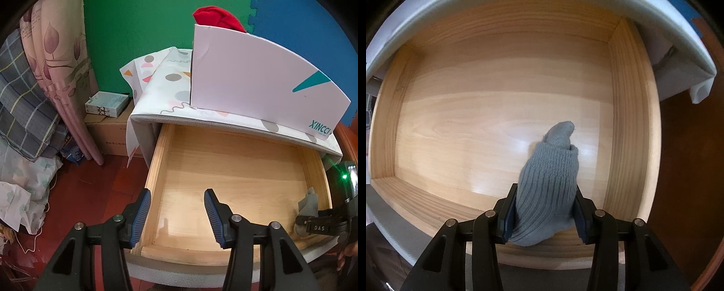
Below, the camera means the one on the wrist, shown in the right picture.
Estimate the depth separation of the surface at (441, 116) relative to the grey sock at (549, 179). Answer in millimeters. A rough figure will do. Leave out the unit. 81
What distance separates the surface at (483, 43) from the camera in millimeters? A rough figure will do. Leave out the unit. 175
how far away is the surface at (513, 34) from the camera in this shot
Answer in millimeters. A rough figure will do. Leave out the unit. 175
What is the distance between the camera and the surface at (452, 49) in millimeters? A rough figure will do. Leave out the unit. 174
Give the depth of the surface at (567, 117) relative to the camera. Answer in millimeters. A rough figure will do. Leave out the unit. 170
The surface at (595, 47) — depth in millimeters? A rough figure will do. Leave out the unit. 173
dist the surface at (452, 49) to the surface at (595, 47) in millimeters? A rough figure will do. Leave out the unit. 277
